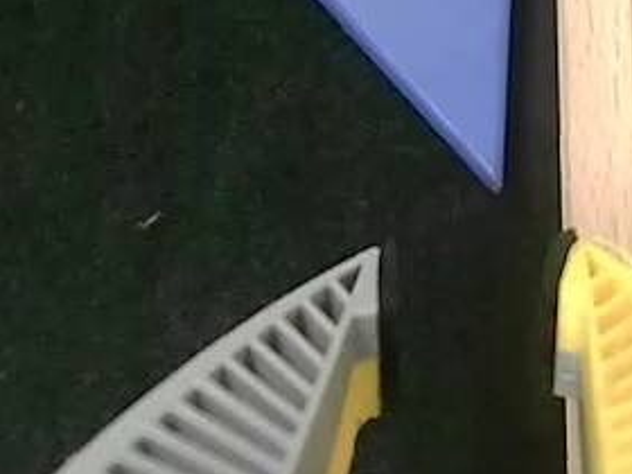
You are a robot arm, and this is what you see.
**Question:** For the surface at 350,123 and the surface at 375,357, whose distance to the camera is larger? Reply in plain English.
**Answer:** The surface at 350,123 lies farther out.

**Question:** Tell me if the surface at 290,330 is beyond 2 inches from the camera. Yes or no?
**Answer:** yes

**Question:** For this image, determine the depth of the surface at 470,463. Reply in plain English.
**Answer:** Maybe 6.1 inches.

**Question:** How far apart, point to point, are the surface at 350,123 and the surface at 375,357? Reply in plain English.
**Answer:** Looks like 2.0 inches.

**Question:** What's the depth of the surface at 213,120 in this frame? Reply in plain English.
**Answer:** It's 6.4 inches away.

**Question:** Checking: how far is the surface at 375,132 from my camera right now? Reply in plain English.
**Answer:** It's about 6.3 inches away.

